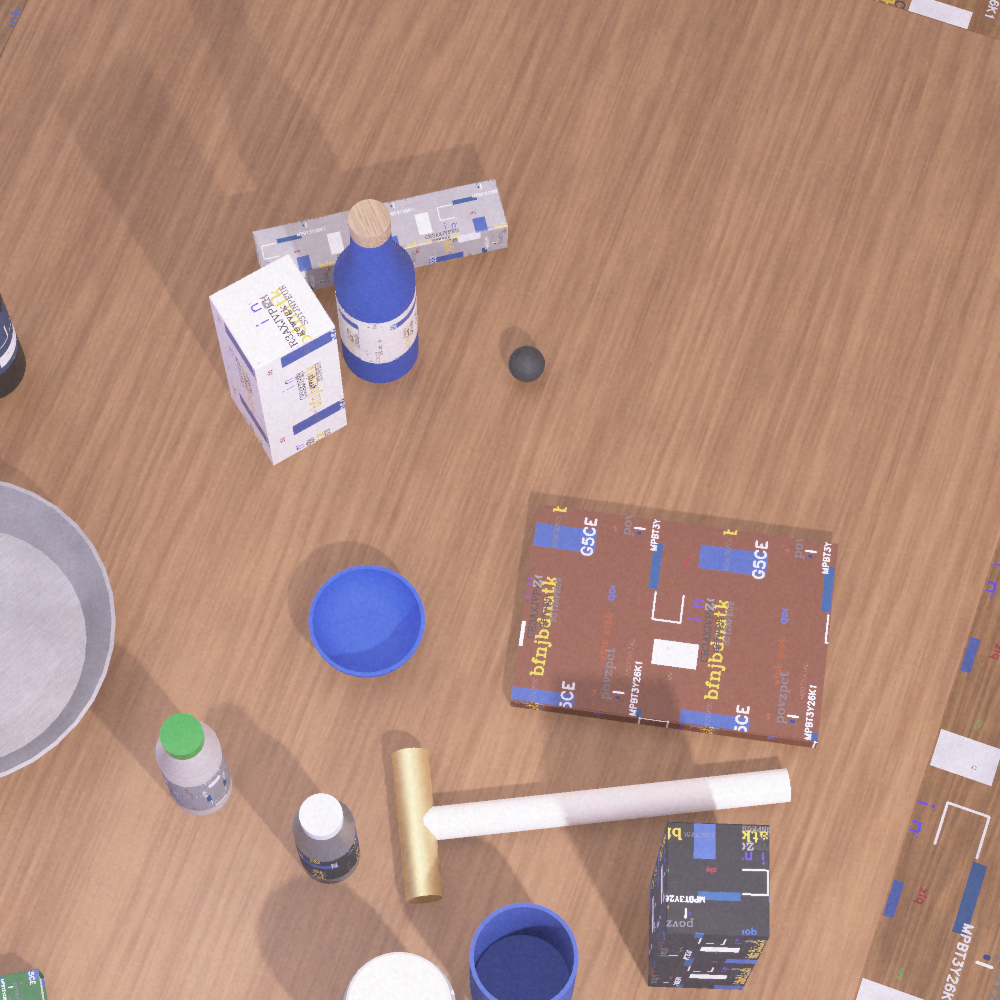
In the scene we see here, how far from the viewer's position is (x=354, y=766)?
2031 millimetres

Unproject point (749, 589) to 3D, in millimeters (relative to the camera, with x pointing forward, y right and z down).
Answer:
(2064, 188, 67)

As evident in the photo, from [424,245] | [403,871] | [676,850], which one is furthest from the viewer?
[424,245]

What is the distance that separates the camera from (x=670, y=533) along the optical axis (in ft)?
6.820

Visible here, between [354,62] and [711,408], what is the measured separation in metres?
0.415

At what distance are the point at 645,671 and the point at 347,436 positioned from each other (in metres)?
0.298

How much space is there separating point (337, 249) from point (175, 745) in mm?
449

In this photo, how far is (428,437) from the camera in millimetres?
2122

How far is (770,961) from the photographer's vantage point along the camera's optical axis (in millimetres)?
1984

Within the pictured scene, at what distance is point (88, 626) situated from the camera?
2.058 m

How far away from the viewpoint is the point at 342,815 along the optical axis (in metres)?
1.893

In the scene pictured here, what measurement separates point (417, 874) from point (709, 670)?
0.875ft

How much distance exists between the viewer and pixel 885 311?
85.08 inches

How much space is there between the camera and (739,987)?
1967 millimetres

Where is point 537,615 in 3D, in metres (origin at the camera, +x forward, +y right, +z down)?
(2.056, 0.028, 0.087)

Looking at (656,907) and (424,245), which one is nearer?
(656,907)

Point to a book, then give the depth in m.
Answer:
(676, 626), 2.053 m

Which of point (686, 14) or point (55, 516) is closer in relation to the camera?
point (55, 516)
